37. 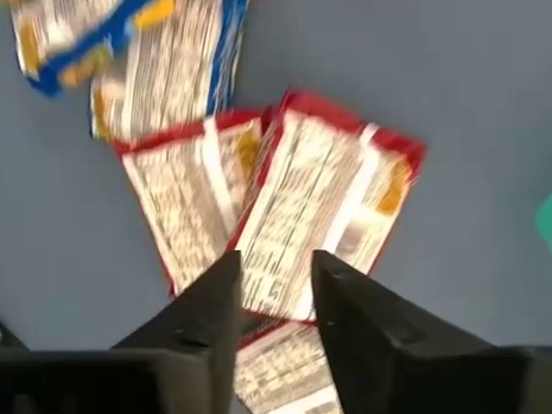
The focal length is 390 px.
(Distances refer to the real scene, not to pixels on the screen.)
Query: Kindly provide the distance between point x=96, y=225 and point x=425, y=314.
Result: 30.7 centimeters
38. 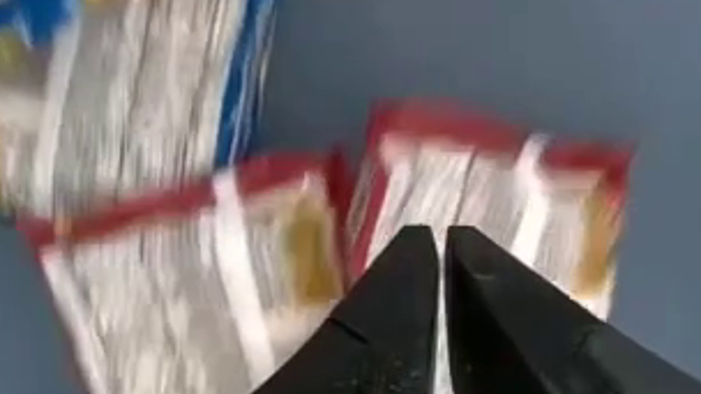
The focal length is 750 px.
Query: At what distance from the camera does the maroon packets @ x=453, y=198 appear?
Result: 23.7 centimeters
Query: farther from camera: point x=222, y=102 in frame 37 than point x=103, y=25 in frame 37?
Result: Yes
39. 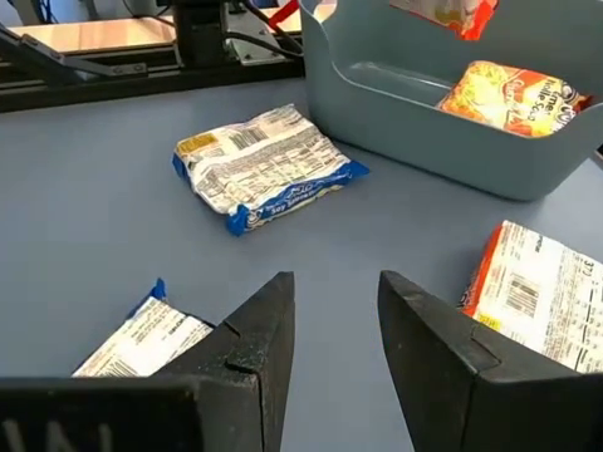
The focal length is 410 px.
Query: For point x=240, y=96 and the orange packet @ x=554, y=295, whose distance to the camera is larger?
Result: Point x=240, y=96
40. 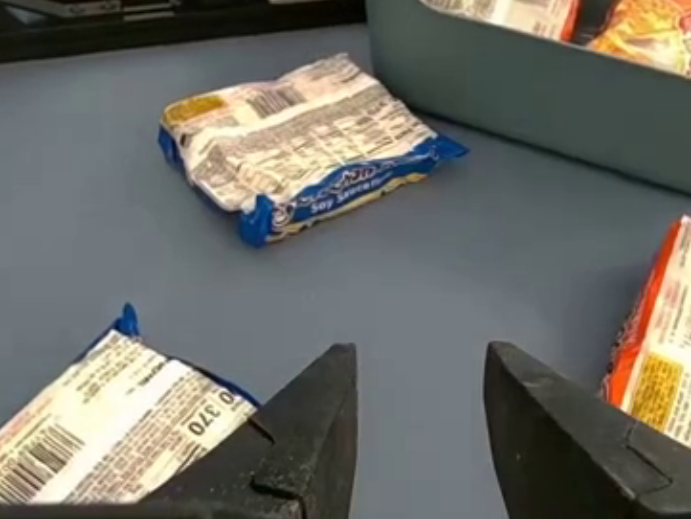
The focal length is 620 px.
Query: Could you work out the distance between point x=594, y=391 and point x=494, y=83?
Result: 17.2 centimeters
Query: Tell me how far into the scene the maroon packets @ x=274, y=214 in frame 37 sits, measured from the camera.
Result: 22.2 centimeters
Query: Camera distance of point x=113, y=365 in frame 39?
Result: 21.7 centimeters
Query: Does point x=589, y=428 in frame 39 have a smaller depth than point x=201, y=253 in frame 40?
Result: Yes
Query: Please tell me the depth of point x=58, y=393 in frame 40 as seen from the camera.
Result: 21.5 centimeters
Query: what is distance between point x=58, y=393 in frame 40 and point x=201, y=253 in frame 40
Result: 10.5 centimeters
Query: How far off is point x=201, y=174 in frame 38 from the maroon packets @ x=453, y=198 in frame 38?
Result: 8.5 centimeters
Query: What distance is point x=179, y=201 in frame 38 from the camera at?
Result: 25.0 centimeters
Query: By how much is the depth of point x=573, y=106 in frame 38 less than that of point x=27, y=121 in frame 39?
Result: 11.9 centimeters
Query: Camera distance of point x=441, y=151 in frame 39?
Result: 34.1 centimeters
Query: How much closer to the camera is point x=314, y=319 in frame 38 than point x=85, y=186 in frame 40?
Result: 8.0 centimeters
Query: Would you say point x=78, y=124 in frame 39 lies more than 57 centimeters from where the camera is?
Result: No
